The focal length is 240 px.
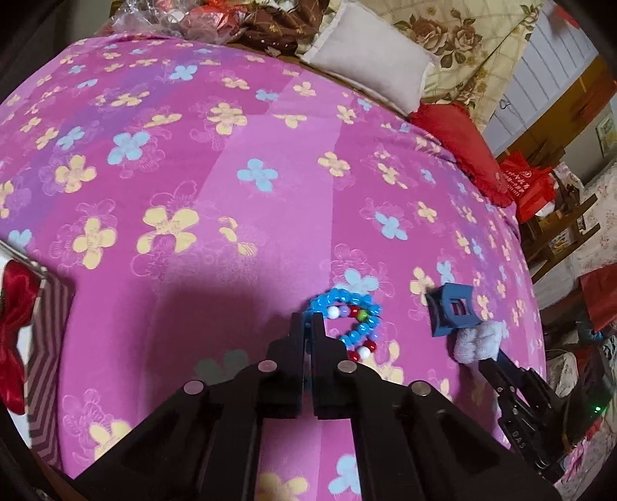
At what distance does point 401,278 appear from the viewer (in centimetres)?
21.5

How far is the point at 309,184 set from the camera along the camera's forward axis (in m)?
0.219

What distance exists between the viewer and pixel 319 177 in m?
0.229

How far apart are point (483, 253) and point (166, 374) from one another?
0.466 meters

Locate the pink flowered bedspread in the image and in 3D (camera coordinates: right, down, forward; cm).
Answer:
(231, 185), at (-6.3, -6.0, 18.1)

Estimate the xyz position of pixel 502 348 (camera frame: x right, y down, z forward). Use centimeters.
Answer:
(29.9, 13.9, 25.6)

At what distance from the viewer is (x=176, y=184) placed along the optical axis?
0.159 meters

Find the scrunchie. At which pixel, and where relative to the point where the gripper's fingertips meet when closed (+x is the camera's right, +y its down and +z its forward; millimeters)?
[480,341], offset (167, 45, 45)

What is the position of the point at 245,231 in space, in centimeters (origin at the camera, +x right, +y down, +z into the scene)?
(-4.6, -2.0, 16.9)

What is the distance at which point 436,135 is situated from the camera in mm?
527

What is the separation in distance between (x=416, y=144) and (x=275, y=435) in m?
0.455

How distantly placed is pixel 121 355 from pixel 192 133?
0.647 ft

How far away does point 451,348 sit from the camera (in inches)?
8.07

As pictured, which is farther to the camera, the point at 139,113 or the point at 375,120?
the point at 375,120

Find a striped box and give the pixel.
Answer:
(50,347)

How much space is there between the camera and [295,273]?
171 mm

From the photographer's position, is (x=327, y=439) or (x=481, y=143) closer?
(x=327, y=439)

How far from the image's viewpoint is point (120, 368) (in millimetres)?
93

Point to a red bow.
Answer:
(15, 331)

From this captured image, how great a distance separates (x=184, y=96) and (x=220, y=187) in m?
0.166

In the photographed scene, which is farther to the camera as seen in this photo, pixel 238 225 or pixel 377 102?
pixel 377 102
